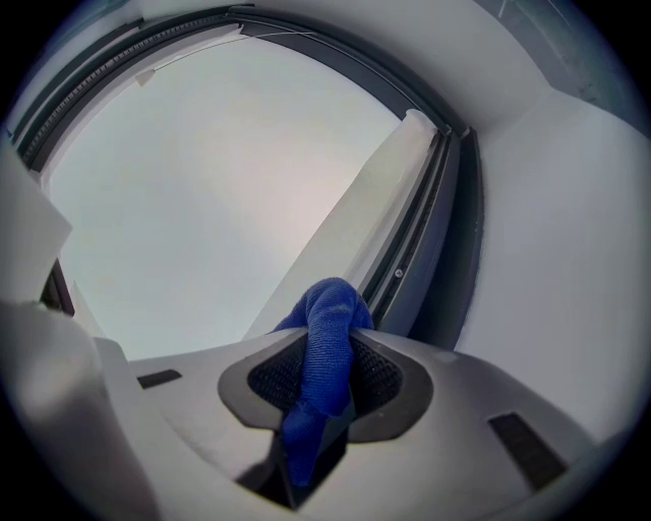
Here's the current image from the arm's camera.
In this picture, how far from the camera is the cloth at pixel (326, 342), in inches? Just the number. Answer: 3.4
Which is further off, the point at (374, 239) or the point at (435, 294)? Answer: point at (374, 239)
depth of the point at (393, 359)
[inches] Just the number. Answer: 2.4
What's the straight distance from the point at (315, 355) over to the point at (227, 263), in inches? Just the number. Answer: 5.1
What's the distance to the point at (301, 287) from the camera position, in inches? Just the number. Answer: 6.5
